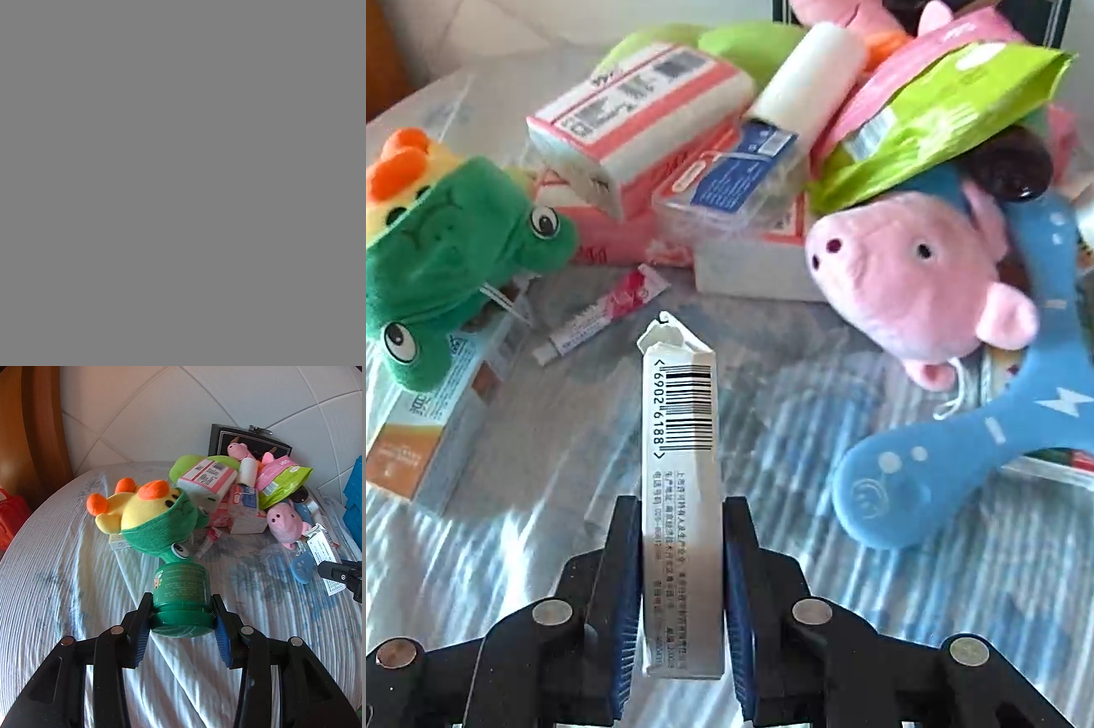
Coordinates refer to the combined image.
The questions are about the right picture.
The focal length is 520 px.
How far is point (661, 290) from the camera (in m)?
0.32
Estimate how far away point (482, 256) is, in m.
0.24
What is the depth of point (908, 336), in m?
0.24
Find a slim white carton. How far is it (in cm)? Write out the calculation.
Pixel: (682, 477)
Edges: (642, 498), (723, 496)
Size in pixels = √((723 − 642)² + (498 − 496)²) = 81 px
True size ≈ 1.6 cm
Distance = focal length × true size ÷ size in pixels = 520 × 1.6 ÷ 81 = 10.3 cm
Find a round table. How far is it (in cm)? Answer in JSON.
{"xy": [985, 594], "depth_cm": 20.1}
